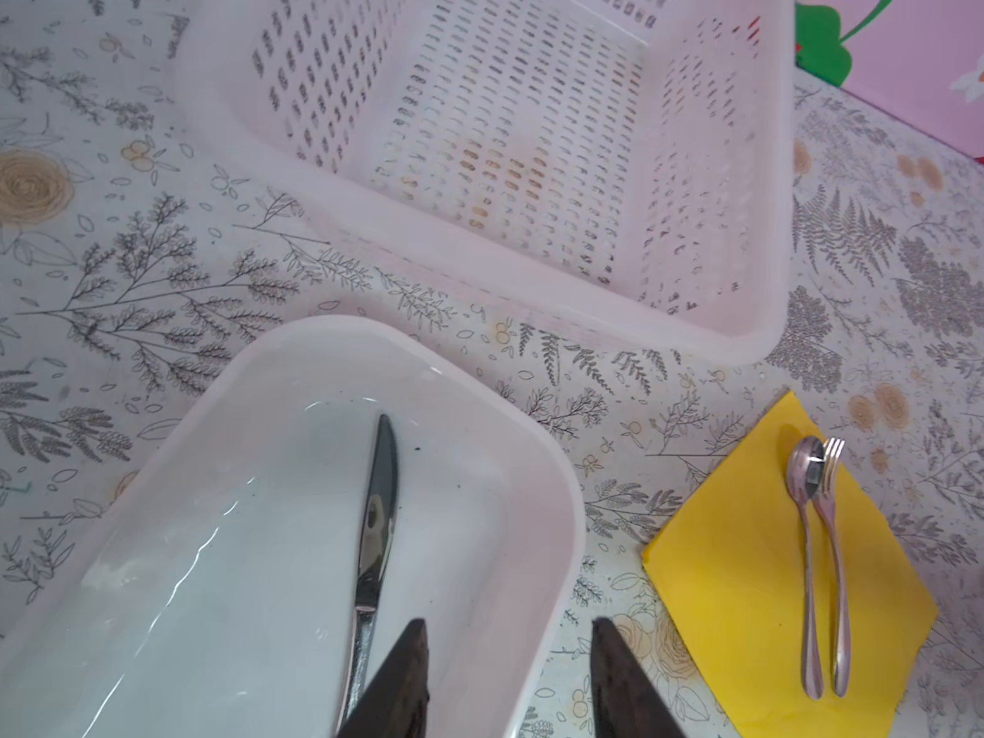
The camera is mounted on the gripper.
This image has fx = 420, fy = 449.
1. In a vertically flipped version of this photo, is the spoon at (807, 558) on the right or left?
right
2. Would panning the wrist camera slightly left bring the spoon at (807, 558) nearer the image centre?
no
